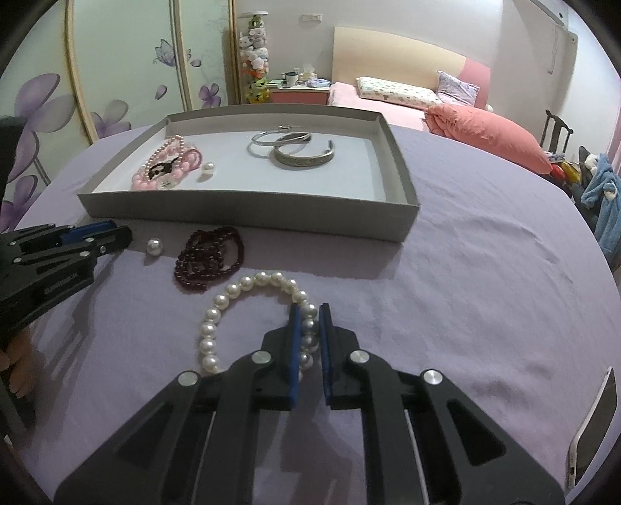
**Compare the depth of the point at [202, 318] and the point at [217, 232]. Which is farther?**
point at [217, 232]

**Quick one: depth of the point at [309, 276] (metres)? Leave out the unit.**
0.146

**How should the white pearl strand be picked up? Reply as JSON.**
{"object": "white pearl strand", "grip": "gentle pinch on a few beads", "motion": "lift slowly straight up", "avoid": "squeezing hard or tugging the string"}

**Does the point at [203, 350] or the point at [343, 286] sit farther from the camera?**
point at [343, 286]

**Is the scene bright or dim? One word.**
Bright

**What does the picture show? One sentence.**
Black robotic grippers reach over a table with a lilac cloth, where jewelry lies on the cloth and in a shallow grey and white box, with a bedroom behind.

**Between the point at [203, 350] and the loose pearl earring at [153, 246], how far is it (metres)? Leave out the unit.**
0.088

